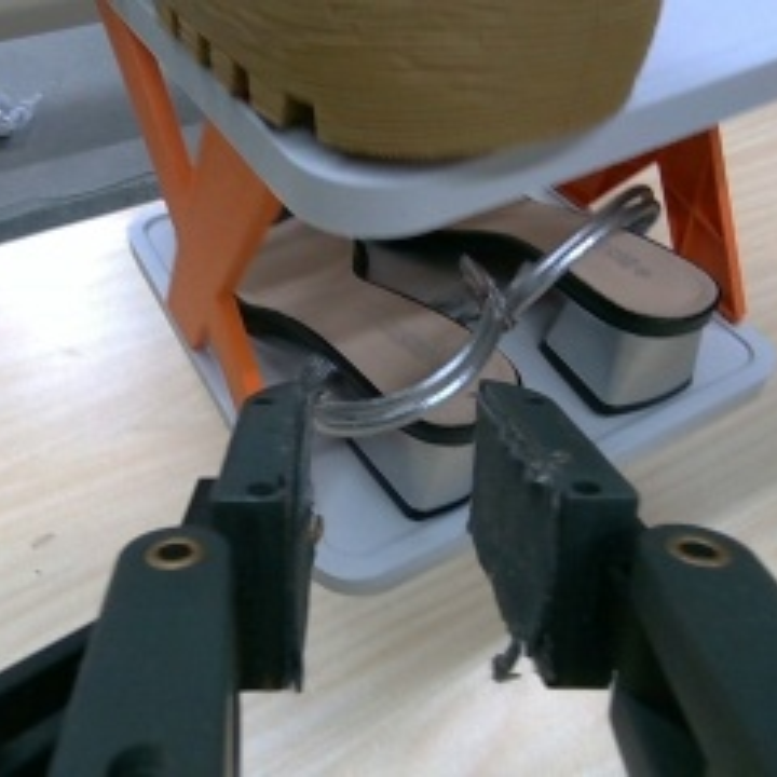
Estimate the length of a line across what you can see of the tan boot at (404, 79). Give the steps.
Physical size ≈ 8.5 cm
Edges: (221, 79), (632, 79)
Size in pixels = 632 - 221 = 411 px
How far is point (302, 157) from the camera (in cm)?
13.9
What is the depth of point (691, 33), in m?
0.172
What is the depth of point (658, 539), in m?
0.071
